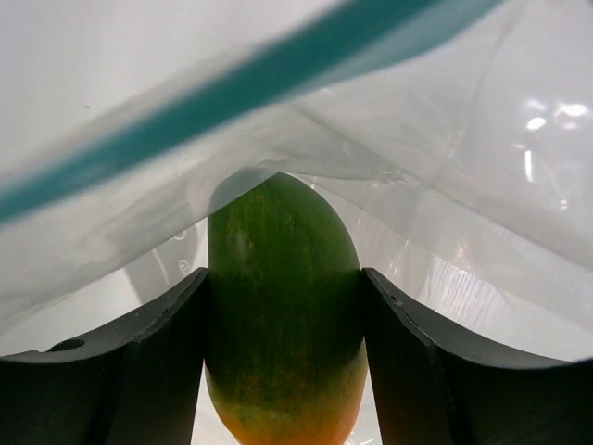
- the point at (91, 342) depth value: 0.074 m.
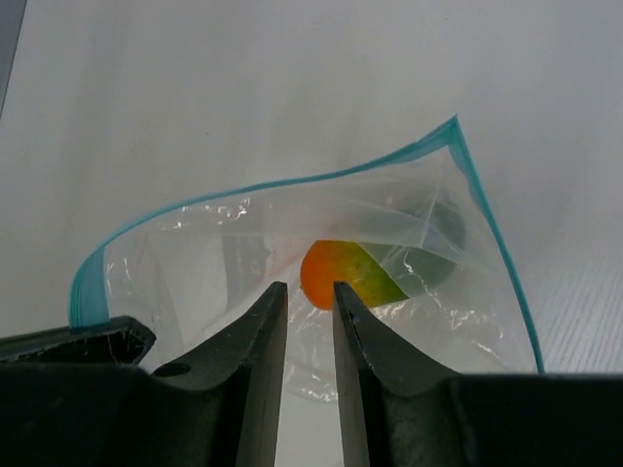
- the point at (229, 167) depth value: 0.367 m.
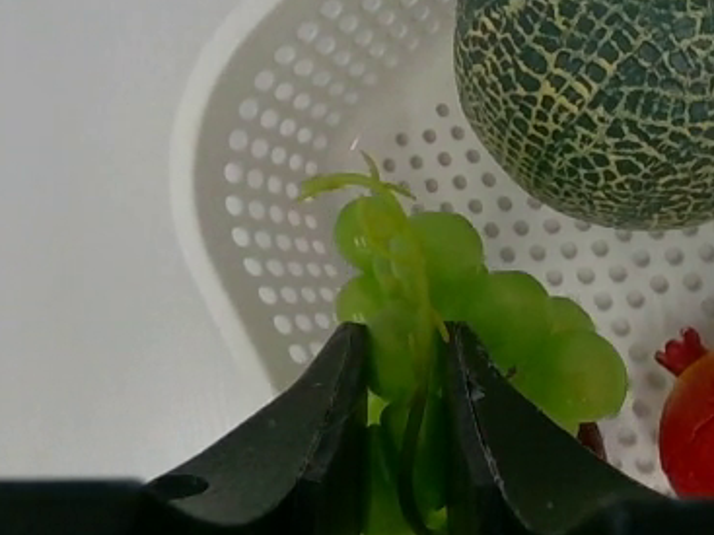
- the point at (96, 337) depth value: 0.375 m.
